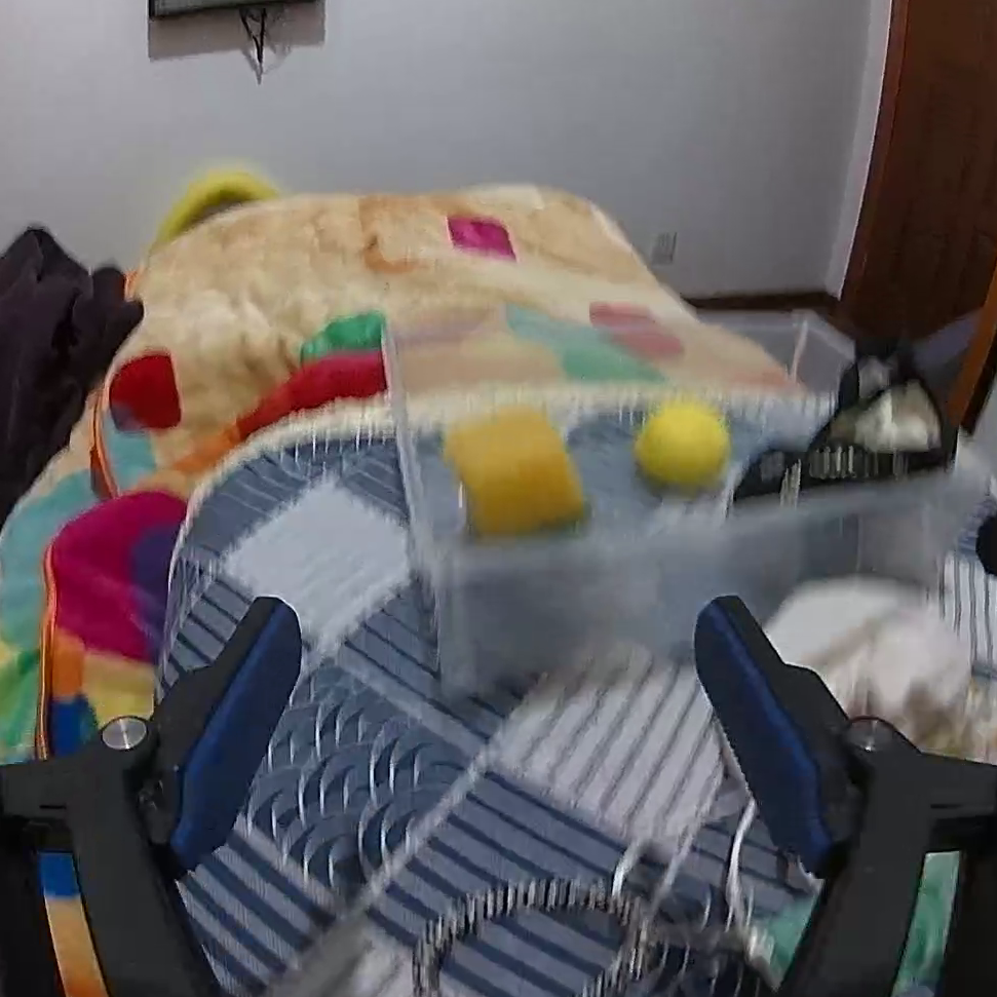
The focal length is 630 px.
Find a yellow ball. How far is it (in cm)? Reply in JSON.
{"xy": [684, 443], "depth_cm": 29.4}
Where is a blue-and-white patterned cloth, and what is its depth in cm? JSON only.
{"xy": [393, 800], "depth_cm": 17.3}
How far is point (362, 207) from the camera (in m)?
0.759
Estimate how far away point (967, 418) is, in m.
1.142
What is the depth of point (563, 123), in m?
1.494
